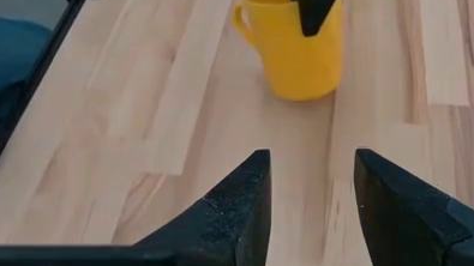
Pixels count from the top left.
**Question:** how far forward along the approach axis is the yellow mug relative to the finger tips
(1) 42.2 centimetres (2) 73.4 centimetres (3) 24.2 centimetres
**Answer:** 3

